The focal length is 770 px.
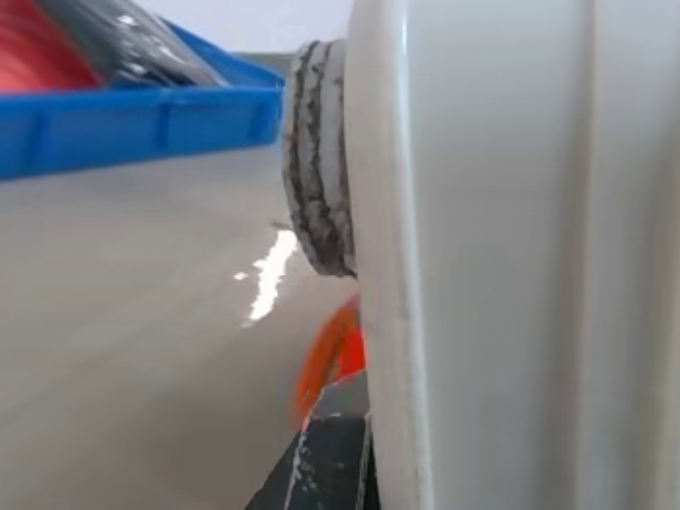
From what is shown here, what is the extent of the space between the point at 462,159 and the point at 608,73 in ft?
0.04

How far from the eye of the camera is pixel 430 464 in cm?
5.8

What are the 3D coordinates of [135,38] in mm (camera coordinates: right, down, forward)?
(-154, -165, 636)

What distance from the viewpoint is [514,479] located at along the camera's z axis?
5.7cm

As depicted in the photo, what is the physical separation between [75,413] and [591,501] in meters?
0.32

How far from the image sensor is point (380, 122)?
6.0 centimetres

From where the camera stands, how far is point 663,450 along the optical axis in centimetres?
5.5

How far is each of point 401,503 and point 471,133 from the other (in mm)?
29

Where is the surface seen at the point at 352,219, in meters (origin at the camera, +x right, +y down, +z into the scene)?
(0.001, -0.003, 0.063)

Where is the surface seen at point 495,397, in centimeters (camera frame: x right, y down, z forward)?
(1.2, 1.1, 5.8)

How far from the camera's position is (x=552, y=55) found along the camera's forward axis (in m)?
0.06

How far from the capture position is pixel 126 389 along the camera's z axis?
369 mm

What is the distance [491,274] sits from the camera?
58 millimetres

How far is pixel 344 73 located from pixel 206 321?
1.307 ft

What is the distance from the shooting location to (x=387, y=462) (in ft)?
0.20

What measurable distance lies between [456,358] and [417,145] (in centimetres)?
1.6

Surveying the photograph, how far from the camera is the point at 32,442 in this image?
0.32 m
